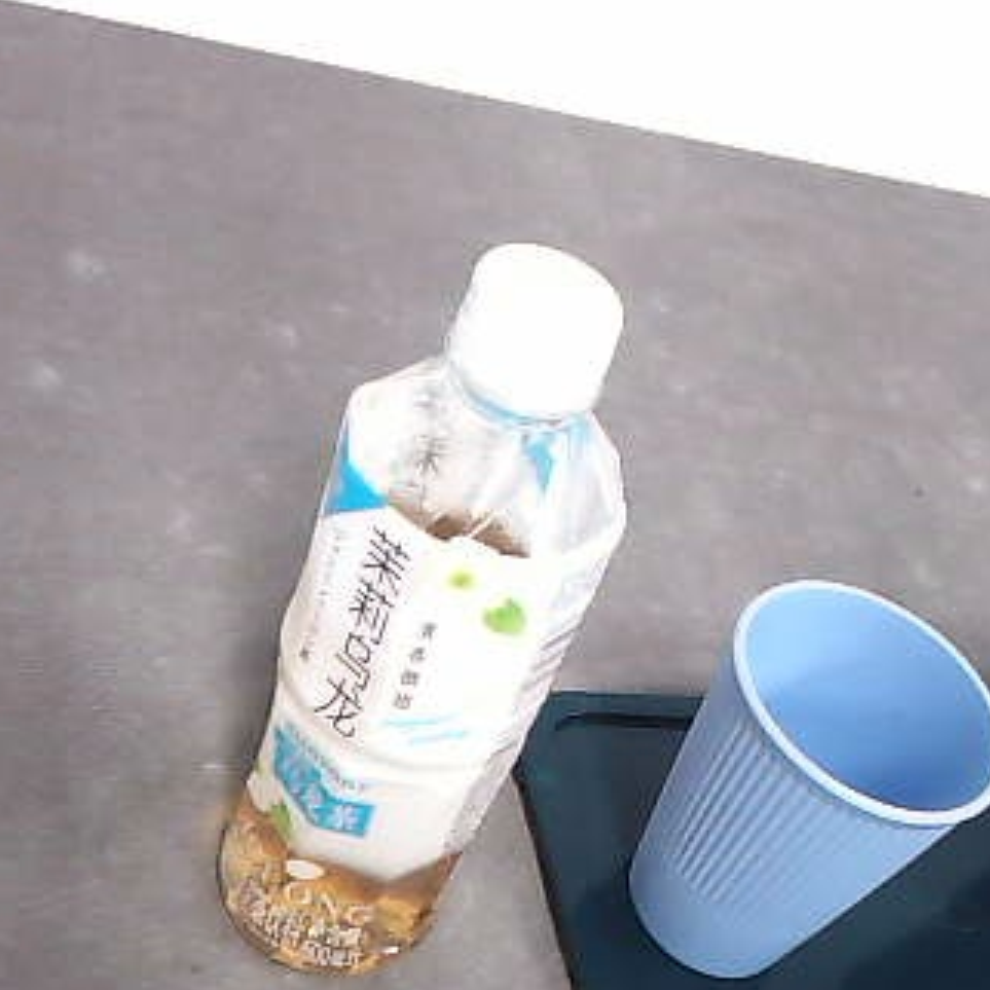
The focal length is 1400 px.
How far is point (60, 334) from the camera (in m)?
0.513
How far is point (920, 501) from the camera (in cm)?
64.7
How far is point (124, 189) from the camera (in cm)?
58.2
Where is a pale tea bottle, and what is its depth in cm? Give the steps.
Location: (424, 661)
Edges: (299, 571), (565, 650)
Size in pixels = √((565 - 299)² + (650 - 571)²) = 277 px
Actual size ≈ 6.1 cm
Distance from the camera = focal length × actual size / size in pixels = 1400 × 6.1 / 277 = 30.8 cm
